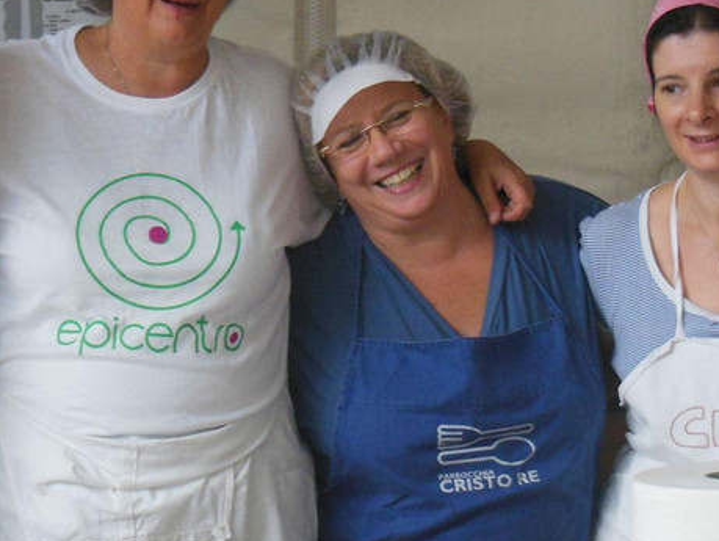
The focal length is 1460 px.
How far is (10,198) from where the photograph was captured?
6.95 ft

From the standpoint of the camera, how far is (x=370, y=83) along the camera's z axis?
91.2 inches

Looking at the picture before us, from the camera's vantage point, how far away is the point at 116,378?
2.07 meters

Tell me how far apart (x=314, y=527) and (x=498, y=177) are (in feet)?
2.11

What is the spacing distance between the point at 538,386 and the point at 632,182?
1.22 meters

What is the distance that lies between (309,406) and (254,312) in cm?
23

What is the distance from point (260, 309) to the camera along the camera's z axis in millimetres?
2215

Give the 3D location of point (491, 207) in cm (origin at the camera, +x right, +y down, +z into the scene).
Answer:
(21, -10, 238)

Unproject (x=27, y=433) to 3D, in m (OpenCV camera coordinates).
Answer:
(-0.48, 0.24, 2.10)

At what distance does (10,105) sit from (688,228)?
3.41 ft

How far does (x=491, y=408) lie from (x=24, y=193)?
776 millimetres

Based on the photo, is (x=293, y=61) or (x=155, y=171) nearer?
(x=155, y=171)

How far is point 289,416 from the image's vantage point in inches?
90.7

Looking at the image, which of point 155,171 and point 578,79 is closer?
point 155,171

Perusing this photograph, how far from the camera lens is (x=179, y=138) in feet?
7.12

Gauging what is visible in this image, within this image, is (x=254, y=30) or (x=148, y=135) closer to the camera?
(x=148, y=135)

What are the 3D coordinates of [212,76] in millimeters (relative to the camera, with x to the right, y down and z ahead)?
(-227, -299, 2244)

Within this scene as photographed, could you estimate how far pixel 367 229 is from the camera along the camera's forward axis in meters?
2.38

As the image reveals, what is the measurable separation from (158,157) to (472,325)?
0.56 meters

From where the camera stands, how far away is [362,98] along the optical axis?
2.31m

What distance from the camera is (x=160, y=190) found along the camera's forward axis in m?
2.13
